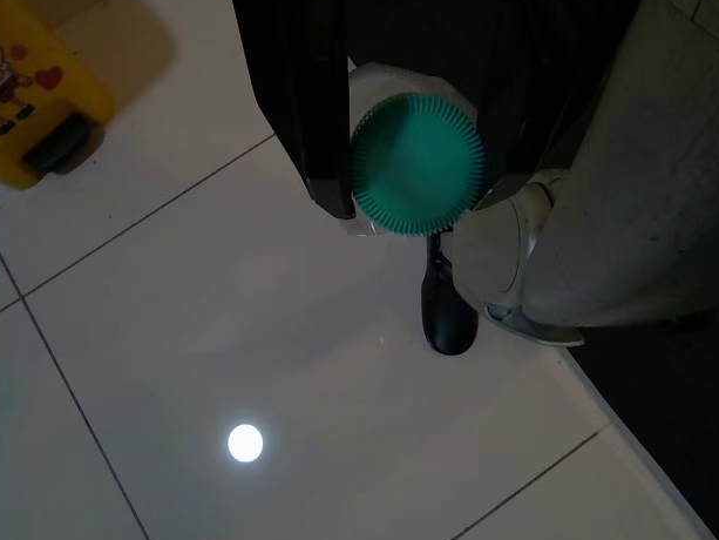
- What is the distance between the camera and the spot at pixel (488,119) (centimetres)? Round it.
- 9 centimetres.
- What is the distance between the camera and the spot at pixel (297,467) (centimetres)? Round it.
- 57 centimetres.
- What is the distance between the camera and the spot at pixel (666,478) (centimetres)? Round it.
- 55 centimetres.
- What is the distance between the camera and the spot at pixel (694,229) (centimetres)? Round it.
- 14 centimetres.
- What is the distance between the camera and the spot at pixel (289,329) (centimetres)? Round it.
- 60 centimetres.
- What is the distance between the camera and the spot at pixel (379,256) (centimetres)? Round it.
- 62 centimetres.
